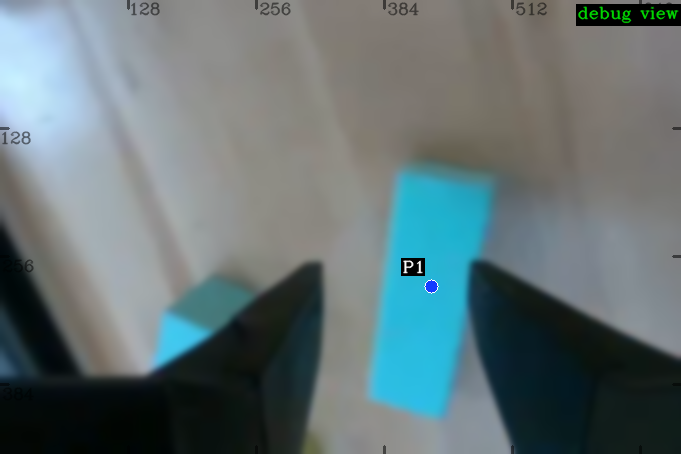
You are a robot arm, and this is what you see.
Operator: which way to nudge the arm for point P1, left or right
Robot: right
